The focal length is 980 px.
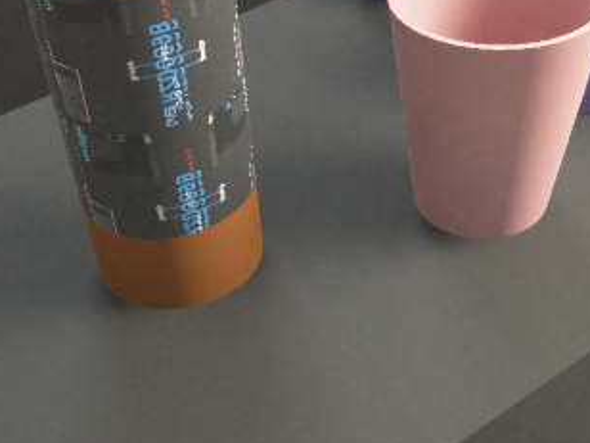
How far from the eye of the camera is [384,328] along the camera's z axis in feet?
1.322

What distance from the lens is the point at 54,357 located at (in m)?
0.401

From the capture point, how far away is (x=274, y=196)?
0.474 meters

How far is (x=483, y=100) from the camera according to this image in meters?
0.384

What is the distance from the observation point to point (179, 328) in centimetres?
41.0

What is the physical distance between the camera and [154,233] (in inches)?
15.39

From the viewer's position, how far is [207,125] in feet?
1.212

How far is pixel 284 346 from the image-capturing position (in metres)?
0.399
